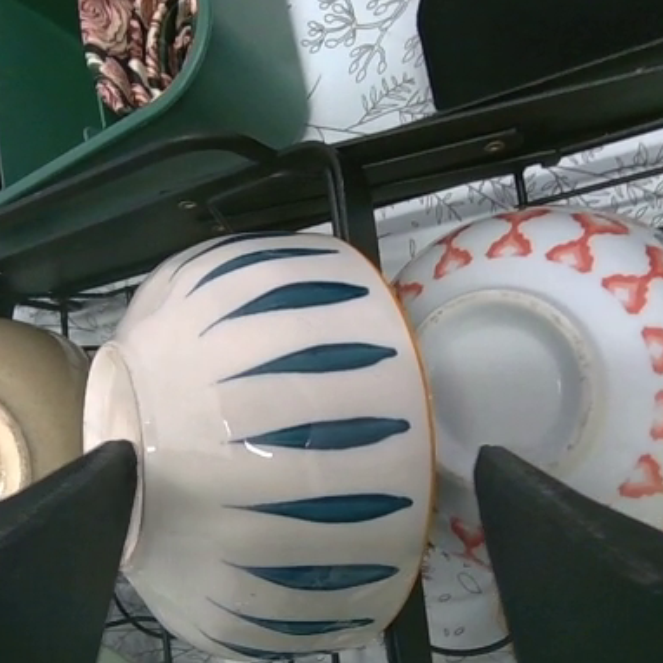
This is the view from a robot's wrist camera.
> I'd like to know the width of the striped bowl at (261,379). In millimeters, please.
60 millimeters.
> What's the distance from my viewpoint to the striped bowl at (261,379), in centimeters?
13.3 centimeters.
